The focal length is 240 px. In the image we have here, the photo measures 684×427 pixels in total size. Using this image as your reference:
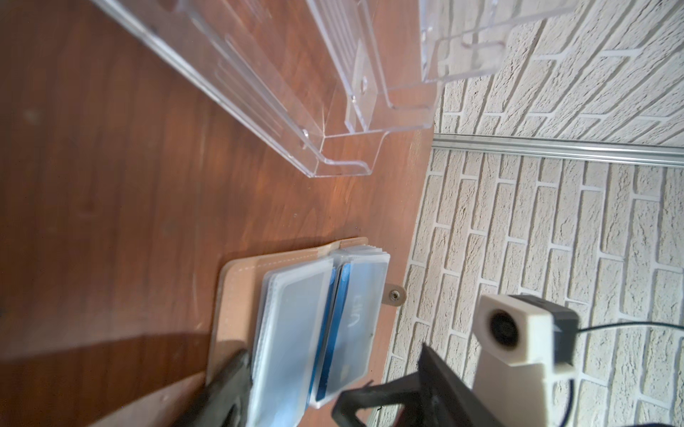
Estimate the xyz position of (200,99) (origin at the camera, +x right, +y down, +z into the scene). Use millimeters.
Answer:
(-38, -31, 66)

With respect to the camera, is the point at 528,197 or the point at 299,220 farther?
the point at 528,197

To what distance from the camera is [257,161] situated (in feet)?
0.29

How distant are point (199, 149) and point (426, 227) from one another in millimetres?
734

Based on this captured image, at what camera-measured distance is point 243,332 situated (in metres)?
0.09

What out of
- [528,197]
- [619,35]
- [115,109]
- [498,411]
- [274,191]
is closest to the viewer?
[115,109]

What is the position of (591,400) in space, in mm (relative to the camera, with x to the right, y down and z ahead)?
(569, 376, 533)

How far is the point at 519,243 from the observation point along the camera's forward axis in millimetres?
638

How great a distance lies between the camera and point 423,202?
0.75 m

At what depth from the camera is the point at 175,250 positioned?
0.221 ft

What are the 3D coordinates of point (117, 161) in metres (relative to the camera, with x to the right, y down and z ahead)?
(-0.048, -0.012, 0.052)

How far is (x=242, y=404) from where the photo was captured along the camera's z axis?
3.19 inches

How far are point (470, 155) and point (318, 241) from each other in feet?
2.40

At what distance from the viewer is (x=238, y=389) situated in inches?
3.08

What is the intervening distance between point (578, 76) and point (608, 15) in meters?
0.12

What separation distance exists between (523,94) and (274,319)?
674mm

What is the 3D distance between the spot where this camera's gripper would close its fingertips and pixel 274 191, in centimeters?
6.7

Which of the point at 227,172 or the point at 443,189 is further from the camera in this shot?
the point at 443,189

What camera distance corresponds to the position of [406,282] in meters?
0.72

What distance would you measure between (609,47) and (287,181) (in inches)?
23.43

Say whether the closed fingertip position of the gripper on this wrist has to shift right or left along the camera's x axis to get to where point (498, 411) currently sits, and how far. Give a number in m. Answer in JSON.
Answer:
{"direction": "right", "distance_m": 0.100}

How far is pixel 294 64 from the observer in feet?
0.32

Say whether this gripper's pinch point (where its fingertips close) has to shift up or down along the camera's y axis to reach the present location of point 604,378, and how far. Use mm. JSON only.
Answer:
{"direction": "down", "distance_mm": 280}

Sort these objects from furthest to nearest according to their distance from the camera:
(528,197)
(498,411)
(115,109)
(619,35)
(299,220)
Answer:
(528,197) → (619,35) → (498,411) → (299,220) → (115,109)

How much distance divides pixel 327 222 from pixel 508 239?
2.250ft

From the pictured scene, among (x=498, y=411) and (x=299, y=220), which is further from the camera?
(x=498, y=411)

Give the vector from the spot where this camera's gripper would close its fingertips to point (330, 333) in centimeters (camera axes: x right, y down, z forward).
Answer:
(-0.3, 0.7, 3.4)
